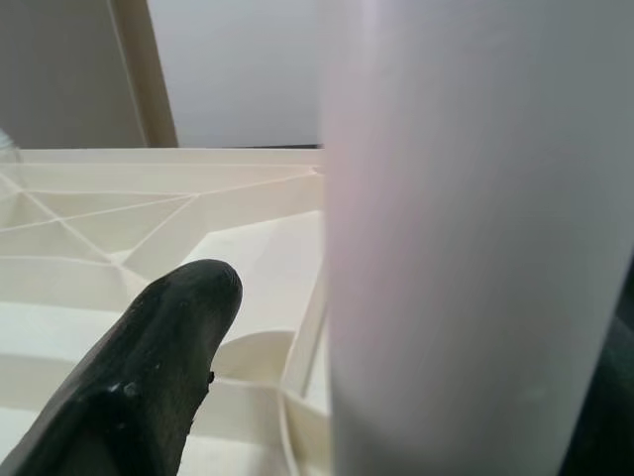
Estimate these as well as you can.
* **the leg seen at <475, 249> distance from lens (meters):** 0.058
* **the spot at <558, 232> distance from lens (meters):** 0.057
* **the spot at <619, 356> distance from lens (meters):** 0.062
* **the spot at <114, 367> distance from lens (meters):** 0.059
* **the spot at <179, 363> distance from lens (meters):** 0.068
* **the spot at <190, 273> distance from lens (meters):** 0.085
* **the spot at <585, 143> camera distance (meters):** 0.053
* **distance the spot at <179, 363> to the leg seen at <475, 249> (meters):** 0.051
